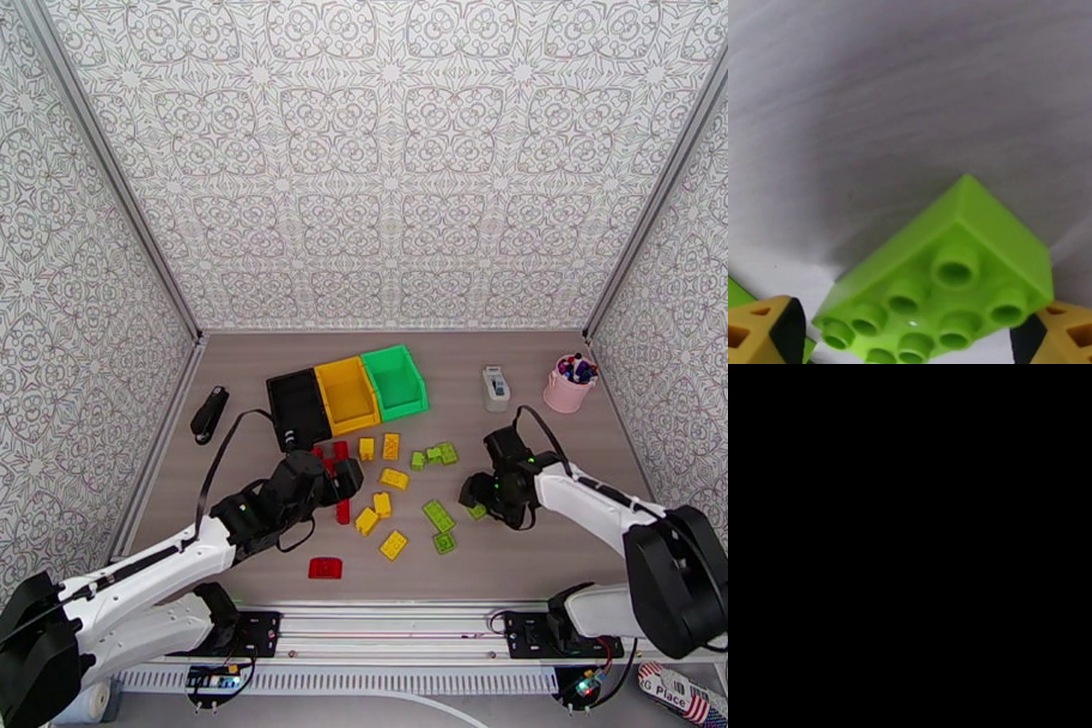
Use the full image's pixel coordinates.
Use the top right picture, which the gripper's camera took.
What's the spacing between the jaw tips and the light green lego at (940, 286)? 1.4 inches
